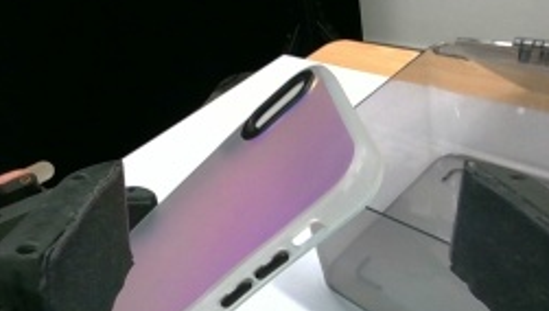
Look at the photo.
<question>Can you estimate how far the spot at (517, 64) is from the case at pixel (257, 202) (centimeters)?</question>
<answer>25.5 centimeters</answer>
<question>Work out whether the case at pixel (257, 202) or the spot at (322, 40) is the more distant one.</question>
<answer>the spot at (322, 40)</answer>
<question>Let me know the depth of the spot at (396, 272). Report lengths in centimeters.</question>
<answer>24.2 centimeters</answer>
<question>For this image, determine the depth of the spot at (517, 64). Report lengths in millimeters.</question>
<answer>316 millimeters</answer>
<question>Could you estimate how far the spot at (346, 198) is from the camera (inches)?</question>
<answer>4.3 inches</answer>
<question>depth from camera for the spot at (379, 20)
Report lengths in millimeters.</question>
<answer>1738 millimeters</answer>
